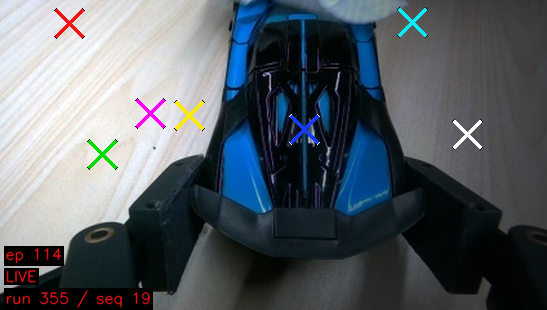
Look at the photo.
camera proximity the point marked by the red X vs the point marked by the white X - The point marked by the white X.
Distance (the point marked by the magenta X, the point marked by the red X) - 4 inches.
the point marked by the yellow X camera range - 5 inches.
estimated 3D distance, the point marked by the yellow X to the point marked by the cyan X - 5 inches.
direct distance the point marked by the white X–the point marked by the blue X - 3 inches.
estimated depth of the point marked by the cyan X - 6 inches.
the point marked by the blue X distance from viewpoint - 3 inches.
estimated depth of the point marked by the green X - 5 inches.
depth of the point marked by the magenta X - 5 inches.
